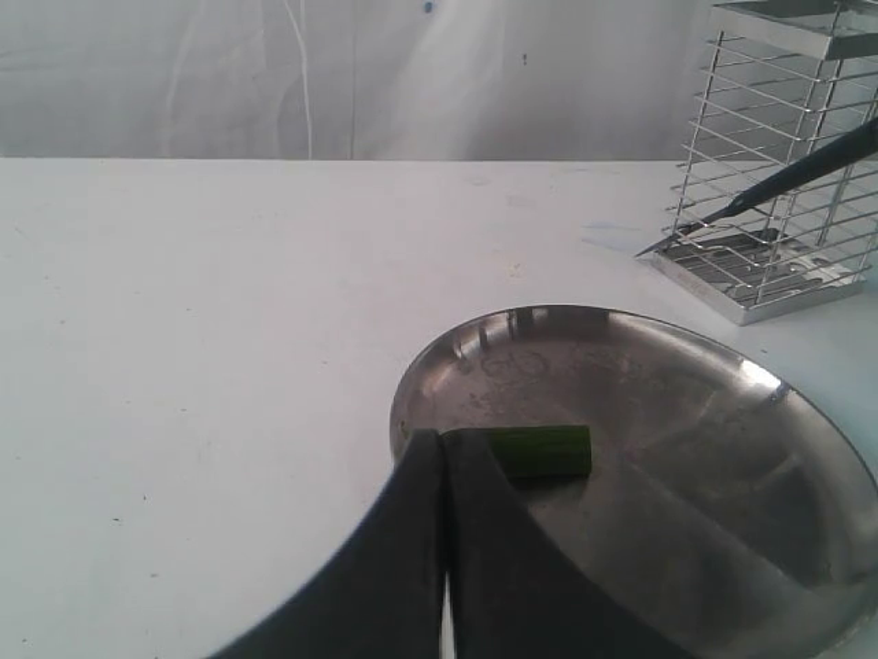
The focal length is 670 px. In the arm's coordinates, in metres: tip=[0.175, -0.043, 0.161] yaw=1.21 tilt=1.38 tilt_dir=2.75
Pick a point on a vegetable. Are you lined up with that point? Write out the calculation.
Vegetable: at (542, 451)
Where the gripper would land if it went straight down: below the picture
Offset right in the picture ≈ 0.070 m
Offset up in the picture ≈ 0.164 m
Picture right, in the arm's axes = (cos(yaw), sin(yaw)) = (cos(1.21), sin(1.21)) = (0.353, 0.936)
Picture up, in the arm's axes = (-sin(yaw), cos(yaw)) = (-0.936, 0.353)
Move = offset right × picture right + offset up × picture up = 0.070 × (0.353, 0.936) + 0.164 × (-0.936, 0.353) = (-0.129, 0.123) m
New position = tip + move = (0.175, -0.043) + (-0.129, 0.123) = (0.046, 0.080) m
Distance to move = √((-0.129)² + 0.123²) = 0.178 m
Lined up (within 0.02 m)? 0.178 ≥ 0.02, so no
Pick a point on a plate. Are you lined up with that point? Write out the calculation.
Plate: at (768, 391)
Where the gripper would land if it went straight down: below the picture
Offset right in the picture ≈ 0.226 m
Offset up in the picture ≈ 0.246 m
Picture right, in the arm's axes = (cos(yaw), sin(yaw)) = (cos(1.21), sin(1.21)) = (0.353, 0.936)
Picture up, in the arm's axes = (-sin(yaw), cos(yaw)) = (-0.936, 0.353)
Move = offset right × picture right + offset up × picture up = 0.226 × (0.353, 0.936) + 0.246 × (-0.936, 0.353) = (-0.150, 0.298) m
New position = tip + move = (0.175, -0.043) + (-0.150, 0.298) = (0.025, 0.255) m
Distance to move = √((-0.150)² + 0.298²) = 0.334 m
Lined up (within 0.02 m)? 0.334 ≥ 0.02, so no
